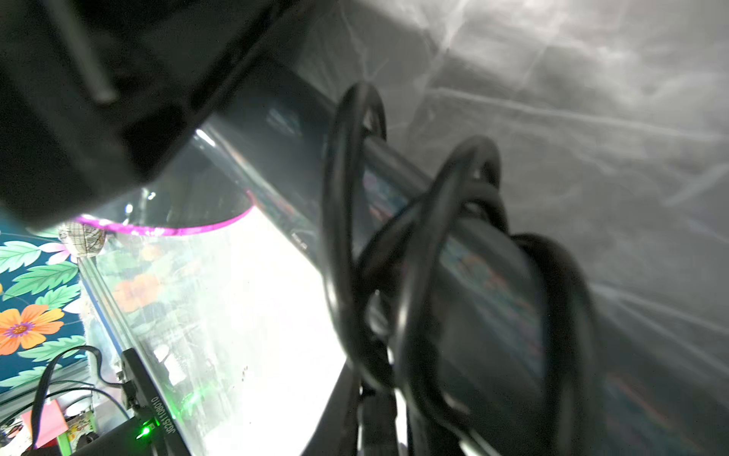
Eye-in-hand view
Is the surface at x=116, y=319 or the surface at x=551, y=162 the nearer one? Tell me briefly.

Pretty sure it's the surface at x=551, y=162.

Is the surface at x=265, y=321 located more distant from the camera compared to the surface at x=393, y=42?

Yes

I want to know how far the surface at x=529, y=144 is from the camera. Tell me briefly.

The surface at x=529, y=144 sits about 6.6 cm away.

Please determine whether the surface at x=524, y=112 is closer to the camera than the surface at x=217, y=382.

Yes

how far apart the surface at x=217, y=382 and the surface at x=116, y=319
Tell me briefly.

Best guess: 24.1 cm.

